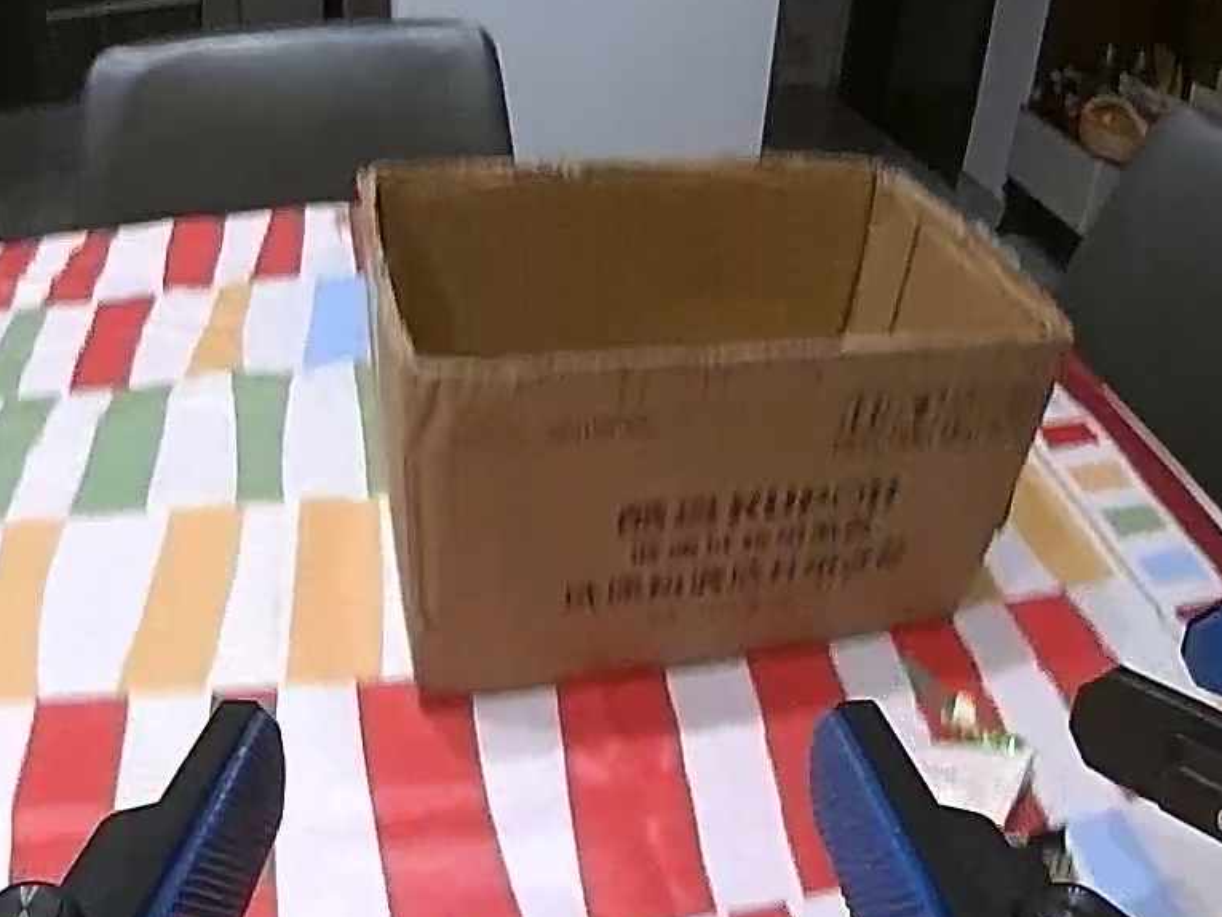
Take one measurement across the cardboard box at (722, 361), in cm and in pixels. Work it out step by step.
Actual size: about 20.0 cm
Edge pixels: (698, 164), (758, 645)
Size in the image = sqrt((758 - 698)^2 + (645 - 164)^2) = 485 px
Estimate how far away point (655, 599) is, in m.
0.344
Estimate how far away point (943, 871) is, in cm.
8.1
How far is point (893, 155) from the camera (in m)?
2.980
